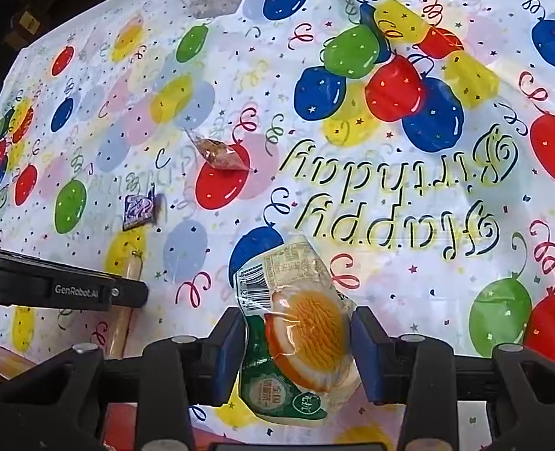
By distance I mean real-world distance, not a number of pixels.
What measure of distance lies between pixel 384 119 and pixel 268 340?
0.194 m

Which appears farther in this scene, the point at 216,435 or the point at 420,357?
the point at 216,435

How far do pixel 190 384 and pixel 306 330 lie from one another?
0.046 meters

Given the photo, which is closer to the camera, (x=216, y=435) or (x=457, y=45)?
(x=216, y=435)

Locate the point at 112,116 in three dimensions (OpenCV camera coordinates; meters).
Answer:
(-0.161, -0.105, 0.408)

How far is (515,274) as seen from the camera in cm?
20.7

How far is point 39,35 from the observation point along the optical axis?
203.1 centimetres

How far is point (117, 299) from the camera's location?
0.887 feet

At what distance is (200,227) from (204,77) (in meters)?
0.141

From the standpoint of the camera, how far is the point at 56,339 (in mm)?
336

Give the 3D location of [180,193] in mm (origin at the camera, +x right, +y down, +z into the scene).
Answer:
(-73, -24, 332)

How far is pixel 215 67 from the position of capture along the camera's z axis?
0.368m

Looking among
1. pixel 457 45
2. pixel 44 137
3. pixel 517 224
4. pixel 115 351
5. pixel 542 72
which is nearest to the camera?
pixel 517 224

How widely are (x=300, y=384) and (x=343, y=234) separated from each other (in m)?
0.145

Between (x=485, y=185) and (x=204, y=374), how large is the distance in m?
0.195

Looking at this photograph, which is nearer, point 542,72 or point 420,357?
point 420,357

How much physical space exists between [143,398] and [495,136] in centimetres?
22.3

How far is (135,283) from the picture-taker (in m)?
0.290

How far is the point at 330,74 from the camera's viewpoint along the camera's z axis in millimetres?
309

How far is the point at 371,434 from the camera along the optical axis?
21.4 centimetres

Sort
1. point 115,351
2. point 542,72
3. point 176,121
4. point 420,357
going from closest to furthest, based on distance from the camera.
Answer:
point 420,357, point 542,72, point 115,351, point 176,121

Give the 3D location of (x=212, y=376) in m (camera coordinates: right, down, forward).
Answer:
(-0.014, 0.033, 0.093)

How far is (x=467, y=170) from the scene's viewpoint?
0.240 m
